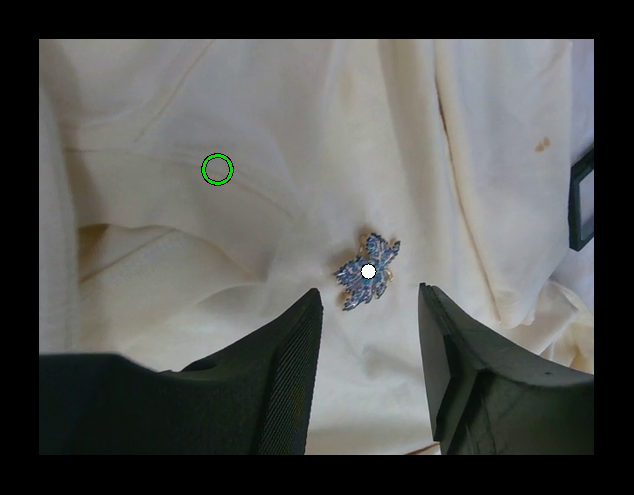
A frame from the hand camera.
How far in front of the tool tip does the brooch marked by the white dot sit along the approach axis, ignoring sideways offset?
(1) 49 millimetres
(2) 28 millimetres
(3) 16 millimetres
(2)
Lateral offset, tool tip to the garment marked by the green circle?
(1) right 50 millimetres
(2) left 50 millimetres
(2)
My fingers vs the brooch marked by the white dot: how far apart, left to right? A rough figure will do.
left 3 millimetres
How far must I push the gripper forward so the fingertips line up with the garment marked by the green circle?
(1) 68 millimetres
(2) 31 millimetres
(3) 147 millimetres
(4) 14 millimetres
(4)
